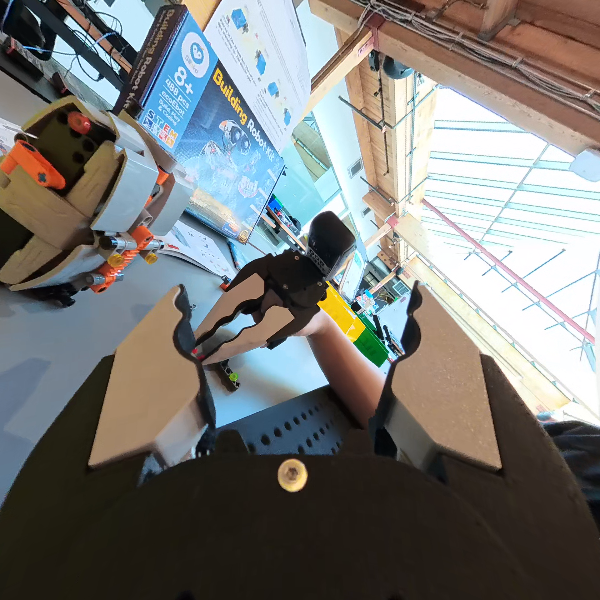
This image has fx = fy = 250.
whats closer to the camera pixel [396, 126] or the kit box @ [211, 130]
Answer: the kit box @ [211, 130]
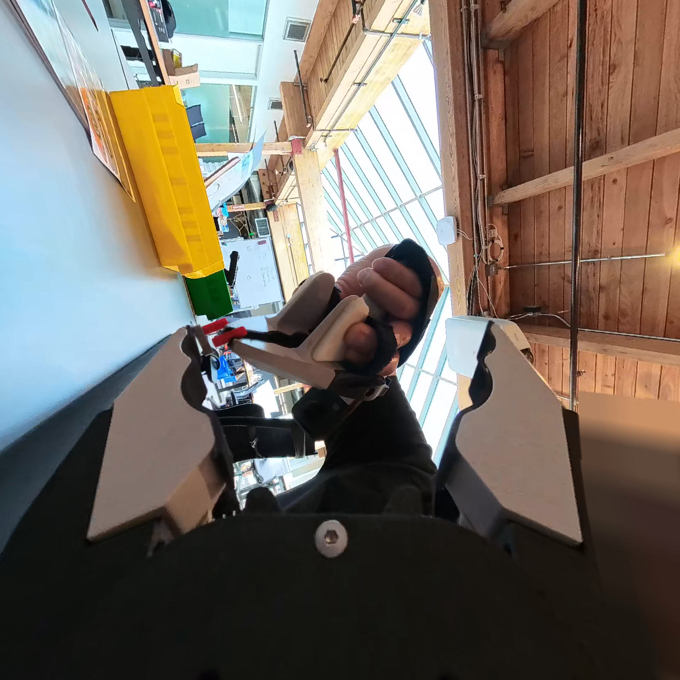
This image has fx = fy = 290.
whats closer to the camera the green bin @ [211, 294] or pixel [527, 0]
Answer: the green bin @ [211, 294]
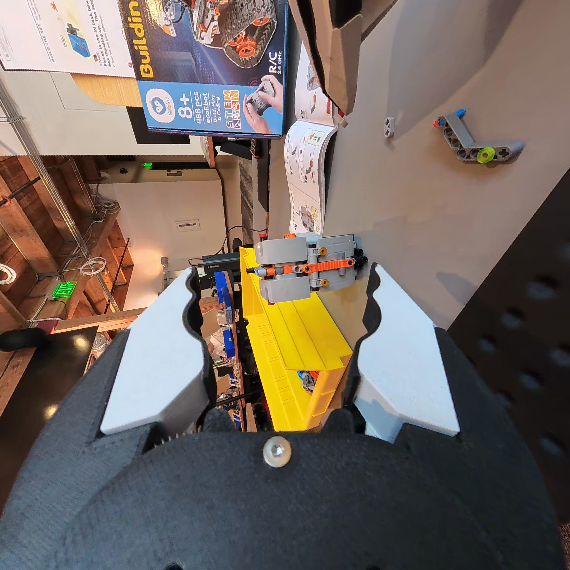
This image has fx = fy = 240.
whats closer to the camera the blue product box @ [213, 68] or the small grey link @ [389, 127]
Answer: the small grey link
